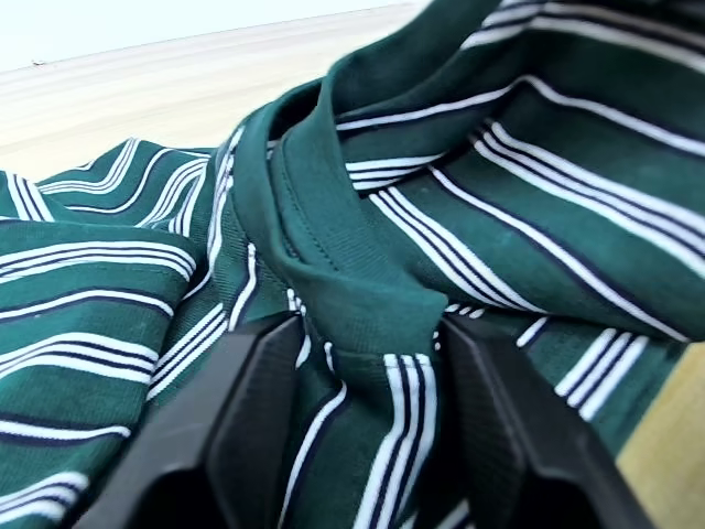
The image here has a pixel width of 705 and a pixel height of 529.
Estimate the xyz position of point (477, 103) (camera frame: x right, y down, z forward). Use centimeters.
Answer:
(3.5, -5.4, 9.9)

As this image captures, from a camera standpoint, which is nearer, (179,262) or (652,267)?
(652,267)

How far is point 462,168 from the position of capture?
0.105 m

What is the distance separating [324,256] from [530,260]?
0.053 meters

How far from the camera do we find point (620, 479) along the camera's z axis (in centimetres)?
4.9

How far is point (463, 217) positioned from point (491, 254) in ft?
0.049

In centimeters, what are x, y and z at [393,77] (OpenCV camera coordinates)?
(1.1, -6.3, 10.1)

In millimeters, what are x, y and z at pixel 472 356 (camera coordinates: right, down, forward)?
(24, 15, 69)

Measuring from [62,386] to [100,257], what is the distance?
0.043 m

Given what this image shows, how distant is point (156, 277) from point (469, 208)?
0.326 ft

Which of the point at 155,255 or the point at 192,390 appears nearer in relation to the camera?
the point at 192,390

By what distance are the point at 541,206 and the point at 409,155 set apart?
0.139 feet

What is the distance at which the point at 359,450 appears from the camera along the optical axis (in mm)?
78

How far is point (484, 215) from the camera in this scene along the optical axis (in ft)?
0.311

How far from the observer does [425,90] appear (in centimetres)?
10.0

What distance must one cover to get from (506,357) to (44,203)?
0.609 feet

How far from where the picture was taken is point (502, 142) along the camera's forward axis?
0.101 m

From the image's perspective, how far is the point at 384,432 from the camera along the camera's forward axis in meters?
0.076

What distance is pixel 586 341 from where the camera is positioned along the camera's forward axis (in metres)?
0.083

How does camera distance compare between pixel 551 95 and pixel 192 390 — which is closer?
pixel 192 390

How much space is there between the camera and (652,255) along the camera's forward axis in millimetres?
78
